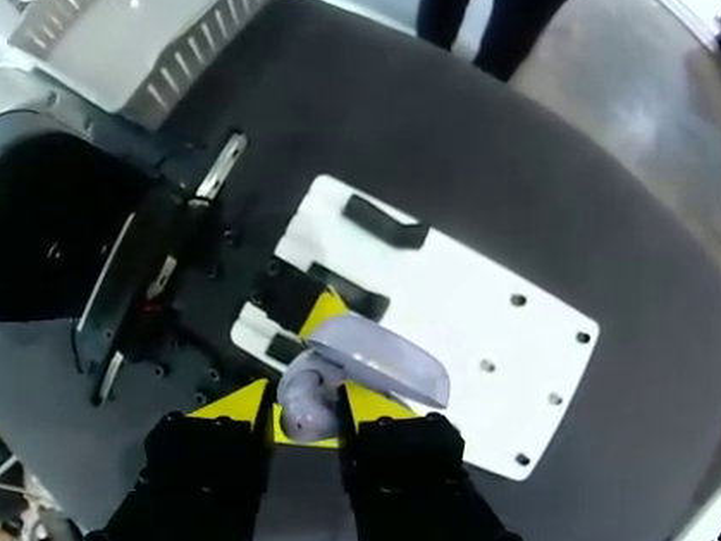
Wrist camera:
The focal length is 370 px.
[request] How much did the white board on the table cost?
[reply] I can't tell what the white board cost just by looking at it.
[request] When you look at this photo, can you tell me which of the two, the point at (410, 31) or the spot located at (305, 390), is positioned farther away from the camera that took it?
[reply] The point at (410, 31)
[request] Checking: how far is the spot located at (305, 390) from the point at (441, 226)? Roughly is fine. Don't use digits.
[reply] Twenty-two centimetres
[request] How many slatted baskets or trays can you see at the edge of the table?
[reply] I can see one, in the top left.
[request] Can you tell how far the point at (260, 88) is from the camera? Roughly is fine. Don't use digits.
[reply] Thirty-one centimetres
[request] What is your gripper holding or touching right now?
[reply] A pale lavender plastic object.
